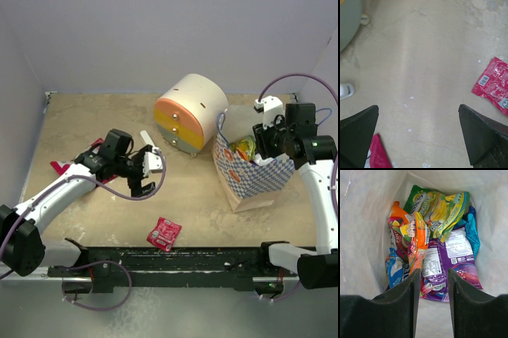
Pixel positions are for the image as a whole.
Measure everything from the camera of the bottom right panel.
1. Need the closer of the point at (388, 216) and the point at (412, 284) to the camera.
point at (412, 284)
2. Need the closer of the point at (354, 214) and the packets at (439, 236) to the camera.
point at (354, 214)
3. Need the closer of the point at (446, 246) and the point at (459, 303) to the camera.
point at (459, 303)
